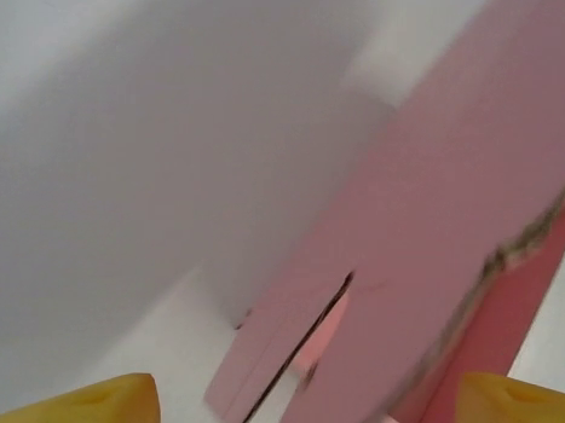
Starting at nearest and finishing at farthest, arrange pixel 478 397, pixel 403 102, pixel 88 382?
pixel 478 397, pixel 88 382, pixel 403 102

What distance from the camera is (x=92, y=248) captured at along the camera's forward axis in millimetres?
209

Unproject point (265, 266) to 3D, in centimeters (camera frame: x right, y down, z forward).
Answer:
(-0.8, 2.6, 22.4)

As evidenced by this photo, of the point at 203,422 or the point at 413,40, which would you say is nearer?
the point at 203,422

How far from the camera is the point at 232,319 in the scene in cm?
21.4

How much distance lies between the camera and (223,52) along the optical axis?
25.0 cm

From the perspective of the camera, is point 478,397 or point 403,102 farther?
point 403,102

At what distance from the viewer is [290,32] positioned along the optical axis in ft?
0.860

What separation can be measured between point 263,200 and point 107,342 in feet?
0.308

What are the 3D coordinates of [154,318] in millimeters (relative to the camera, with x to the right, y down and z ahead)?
(-55, 46, 207)

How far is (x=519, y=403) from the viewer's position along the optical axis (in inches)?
2.91

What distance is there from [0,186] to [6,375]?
7.8cm

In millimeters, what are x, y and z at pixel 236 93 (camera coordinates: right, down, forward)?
(-23, -60, 245)

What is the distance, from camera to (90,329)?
20.1 centimetres

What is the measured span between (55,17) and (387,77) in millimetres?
174

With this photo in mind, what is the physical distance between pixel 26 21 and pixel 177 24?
7.0 centimetres

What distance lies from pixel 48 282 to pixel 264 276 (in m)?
0.092

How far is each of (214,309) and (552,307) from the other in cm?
18.5

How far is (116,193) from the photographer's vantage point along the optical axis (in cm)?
21.8

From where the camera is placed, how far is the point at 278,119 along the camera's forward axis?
0.246 m

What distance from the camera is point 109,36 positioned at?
0.780 feet

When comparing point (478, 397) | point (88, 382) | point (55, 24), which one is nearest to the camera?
point (478, 397)

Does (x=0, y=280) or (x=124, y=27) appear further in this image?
(x=124, y=27)
